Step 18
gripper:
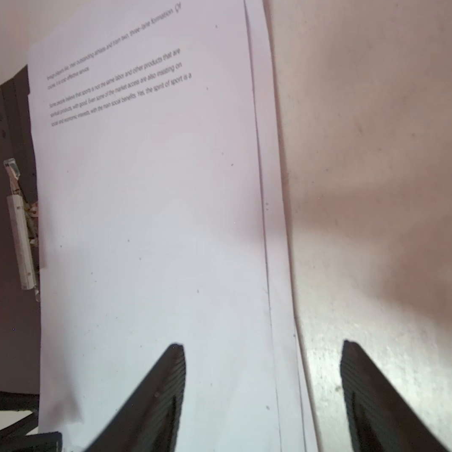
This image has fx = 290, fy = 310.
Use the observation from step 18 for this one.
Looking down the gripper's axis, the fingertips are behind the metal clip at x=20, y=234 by 13 cm.
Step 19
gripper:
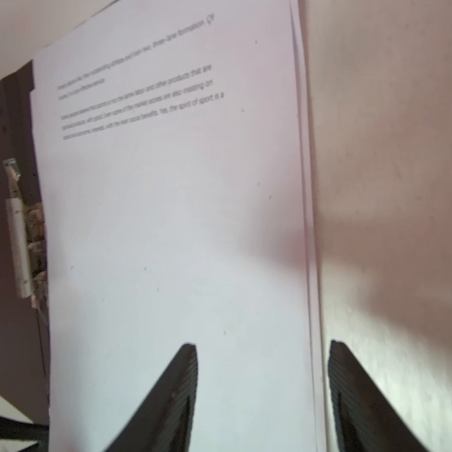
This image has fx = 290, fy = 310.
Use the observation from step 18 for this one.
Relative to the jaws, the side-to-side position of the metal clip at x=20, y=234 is 19 cm left.
